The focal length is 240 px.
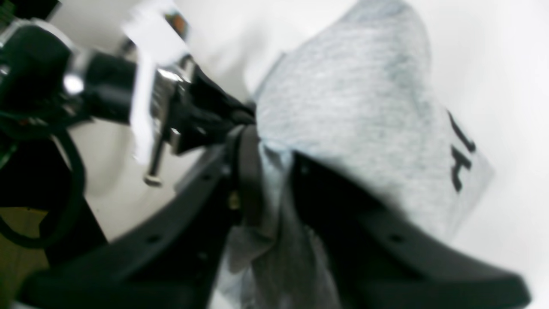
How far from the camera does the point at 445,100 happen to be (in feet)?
0.695

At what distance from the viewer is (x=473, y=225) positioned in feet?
0.616

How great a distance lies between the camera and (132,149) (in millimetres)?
315
